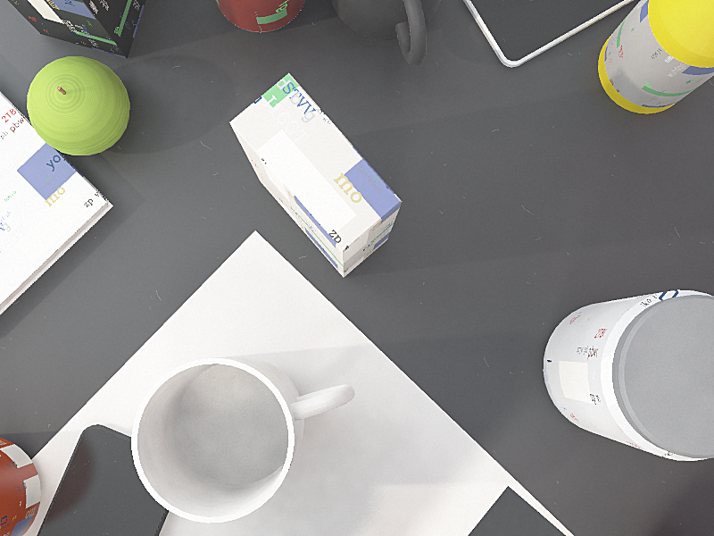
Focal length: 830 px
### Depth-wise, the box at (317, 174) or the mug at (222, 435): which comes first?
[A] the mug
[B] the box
[B] the box

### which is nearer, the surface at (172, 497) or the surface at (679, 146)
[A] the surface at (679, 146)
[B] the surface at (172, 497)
[B] the surface at (172, 497)

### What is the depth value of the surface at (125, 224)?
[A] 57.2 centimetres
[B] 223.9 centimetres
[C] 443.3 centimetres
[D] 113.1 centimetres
[A] 57.2 centimetres

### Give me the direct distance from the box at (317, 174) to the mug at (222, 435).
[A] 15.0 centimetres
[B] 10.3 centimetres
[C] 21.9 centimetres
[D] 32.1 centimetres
[C] 21.9 centimetres

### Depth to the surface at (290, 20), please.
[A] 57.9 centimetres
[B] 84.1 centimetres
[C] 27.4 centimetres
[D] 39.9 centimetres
[A] 57.9 centimetres

